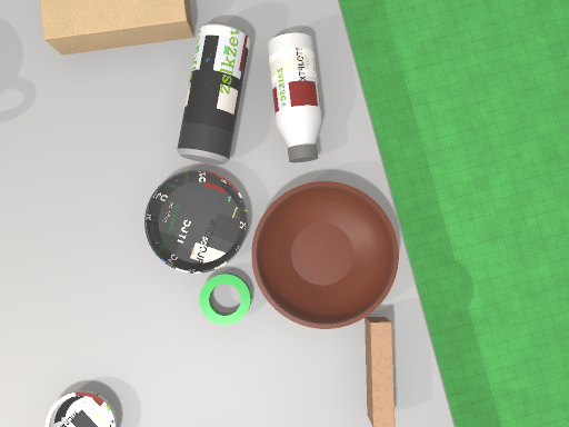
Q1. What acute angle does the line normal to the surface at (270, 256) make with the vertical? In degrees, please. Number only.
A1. 36

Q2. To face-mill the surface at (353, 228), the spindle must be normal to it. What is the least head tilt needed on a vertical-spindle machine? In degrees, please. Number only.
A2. 25

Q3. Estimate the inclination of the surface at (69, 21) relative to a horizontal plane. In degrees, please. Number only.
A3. 0

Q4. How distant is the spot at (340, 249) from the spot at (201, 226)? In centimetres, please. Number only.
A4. 14.8

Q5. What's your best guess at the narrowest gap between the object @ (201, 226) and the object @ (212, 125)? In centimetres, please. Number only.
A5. 1.0

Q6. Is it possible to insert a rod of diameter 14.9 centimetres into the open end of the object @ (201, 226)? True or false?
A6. false

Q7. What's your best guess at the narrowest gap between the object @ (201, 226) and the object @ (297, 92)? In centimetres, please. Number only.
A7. 5.9

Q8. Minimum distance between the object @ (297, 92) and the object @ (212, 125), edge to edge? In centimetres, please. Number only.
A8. 1.8

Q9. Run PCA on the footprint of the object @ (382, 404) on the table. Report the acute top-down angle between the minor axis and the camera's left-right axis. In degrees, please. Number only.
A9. 1

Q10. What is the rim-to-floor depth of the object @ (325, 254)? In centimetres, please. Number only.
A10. 3.7

